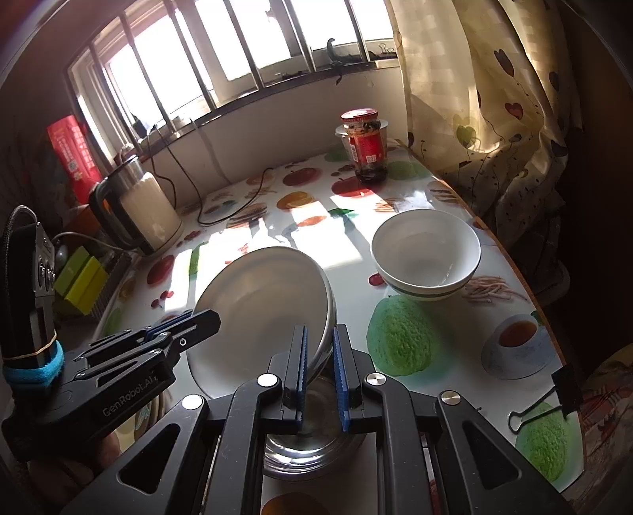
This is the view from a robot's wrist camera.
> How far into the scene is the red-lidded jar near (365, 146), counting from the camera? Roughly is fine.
38 centimeters
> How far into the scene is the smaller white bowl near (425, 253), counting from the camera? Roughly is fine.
25 centimeters
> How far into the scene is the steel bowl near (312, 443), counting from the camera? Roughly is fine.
18 centimeters
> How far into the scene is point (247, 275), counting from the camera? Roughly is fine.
18 centimeters
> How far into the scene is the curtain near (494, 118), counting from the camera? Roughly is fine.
35 centimeters
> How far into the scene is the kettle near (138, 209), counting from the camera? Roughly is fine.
43 centimeters
